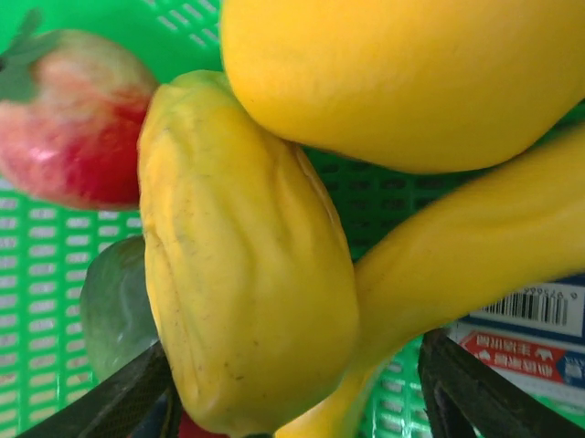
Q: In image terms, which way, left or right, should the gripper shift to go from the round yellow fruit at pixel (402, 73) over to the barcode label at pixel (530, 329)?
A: right
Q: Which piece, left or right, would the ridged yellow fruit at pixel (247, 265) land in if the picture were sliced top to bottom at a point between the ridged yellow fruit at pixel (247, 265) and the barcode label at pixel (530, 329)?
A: left
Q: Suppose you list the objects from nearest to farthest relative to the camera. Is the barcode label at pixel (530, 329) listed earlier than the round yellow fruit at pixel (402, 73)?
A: no
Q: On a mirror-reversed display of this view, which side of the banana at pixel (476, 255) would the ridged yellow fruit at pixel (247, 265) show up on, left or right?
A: right
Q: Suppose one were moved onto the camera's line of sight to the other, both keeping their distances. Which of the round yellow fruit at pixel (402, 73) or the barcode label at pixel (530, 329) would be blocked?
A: the barcode label
